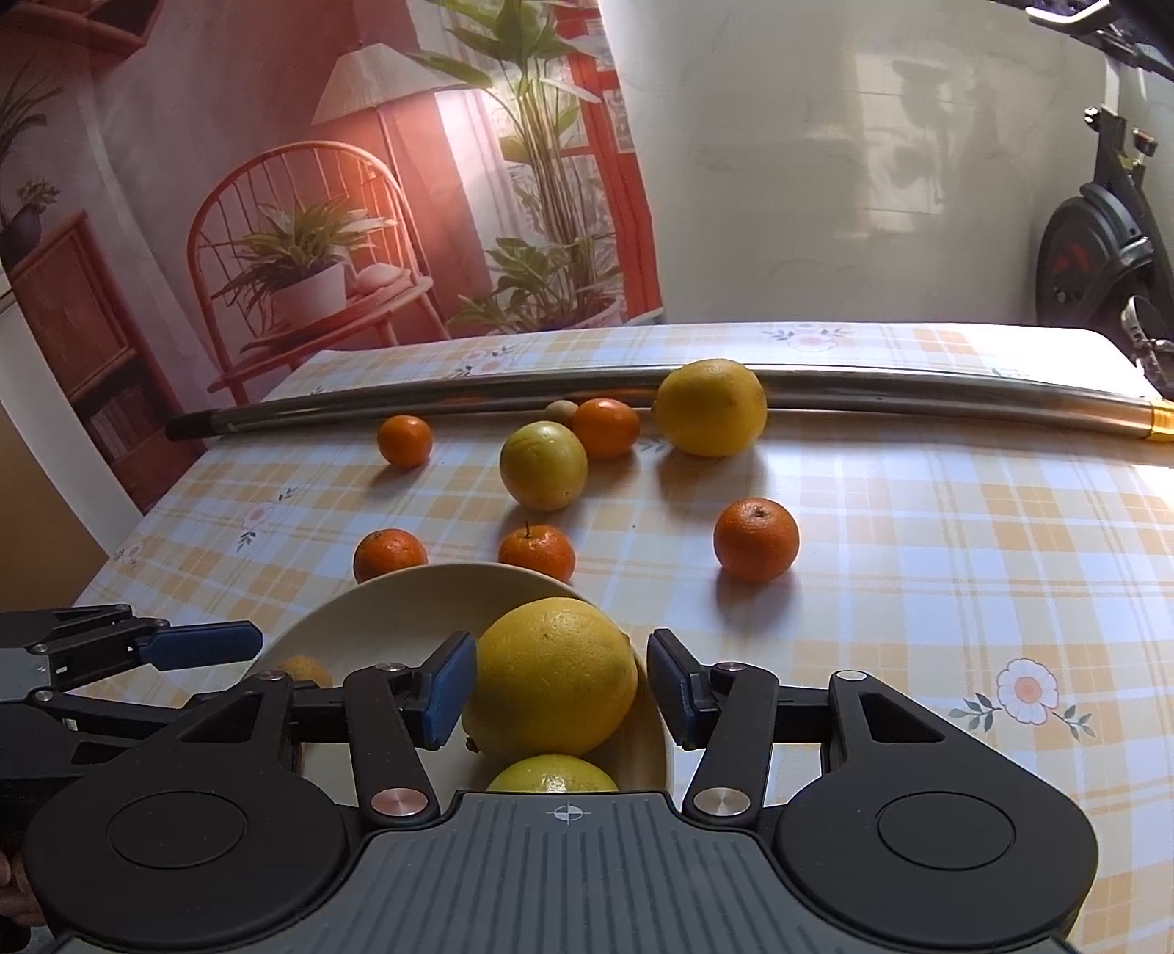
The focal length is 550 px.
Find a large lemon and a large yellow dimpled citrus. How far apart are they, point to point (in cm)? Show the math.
Large lemon: pixel (556, 667), depth ≈ 14.4 cm
Large yellow dimpled citrus: pixel (711, 405), depth ≈ 27.0 cm
Offset in the image plane ≈ 12.4 cm
Depth offset = 27.0 - 14.4 = 12.6 cm
Straight-line distance = √(offset in the image plane² + depth offset²) = √(12.4² + 12.6²) = 17.7 cm
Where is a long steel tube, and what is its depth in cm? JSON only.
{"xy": [792, 385], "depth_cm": 30.2}
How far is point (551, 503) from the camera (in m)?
0.284
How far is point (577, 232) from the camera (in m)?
1.014
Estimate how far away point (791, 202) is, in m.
1.088
